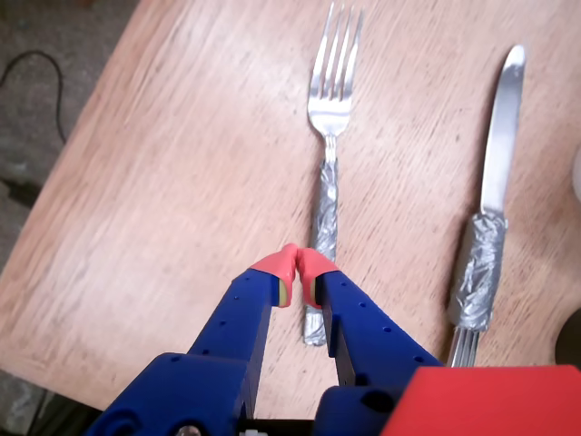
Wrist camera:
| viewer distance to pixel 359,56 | 30.3 centimeters |
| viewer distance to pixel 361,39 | 30.2 centimeters |
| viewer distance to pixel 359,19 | 29.7 centimeters |
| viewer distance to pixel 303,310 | 32.3 centimeters |
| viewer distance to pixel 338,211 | 31.5 centimeters |
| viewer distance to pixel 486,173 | 32.7 centimeters |
